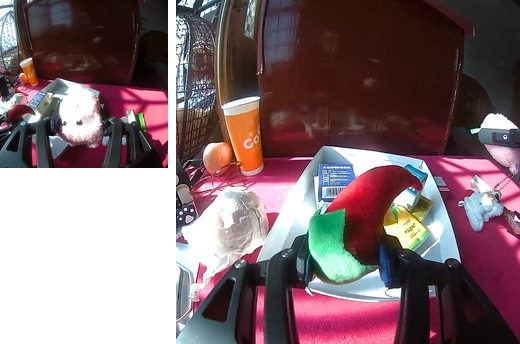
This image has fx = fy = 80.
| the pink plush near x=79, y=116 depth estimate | 3.0 in |
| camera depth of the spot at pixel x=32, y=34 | 11.7 in |
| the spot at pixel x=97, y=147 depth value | 7.4 in |
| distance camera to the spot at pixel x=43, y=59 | 15.7 in |
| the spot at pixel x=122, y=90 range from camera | 14.6 in |
